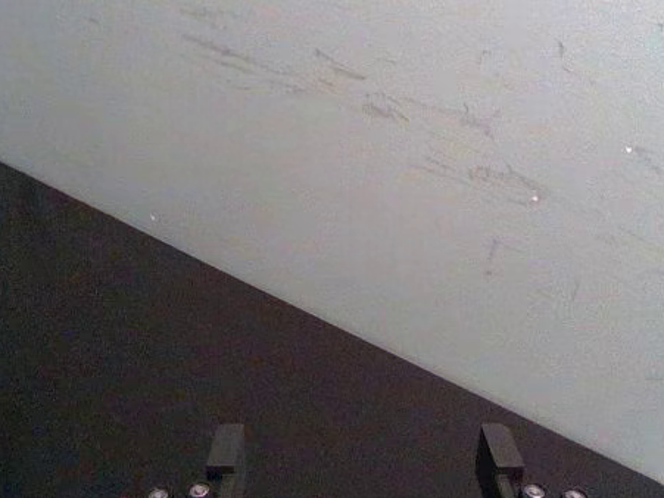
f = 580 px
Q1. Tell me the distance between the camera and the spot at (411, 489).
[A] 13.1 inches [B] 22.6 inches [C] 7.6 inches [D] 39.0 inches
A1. A

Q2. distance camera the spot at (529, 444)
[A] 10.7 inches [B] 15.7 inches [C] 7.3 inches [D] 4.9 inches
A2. B

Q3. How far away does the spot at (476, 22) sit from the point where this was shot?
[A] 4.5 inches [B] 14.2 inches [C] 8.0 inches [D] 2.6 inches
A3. B

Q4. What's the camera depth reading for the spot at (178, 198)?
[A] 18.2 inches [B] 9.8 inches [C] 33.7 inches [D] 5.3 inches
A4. A

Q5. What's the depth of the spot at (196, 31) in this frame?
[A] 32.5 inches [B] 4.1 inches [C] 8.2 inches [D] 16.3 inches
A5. D

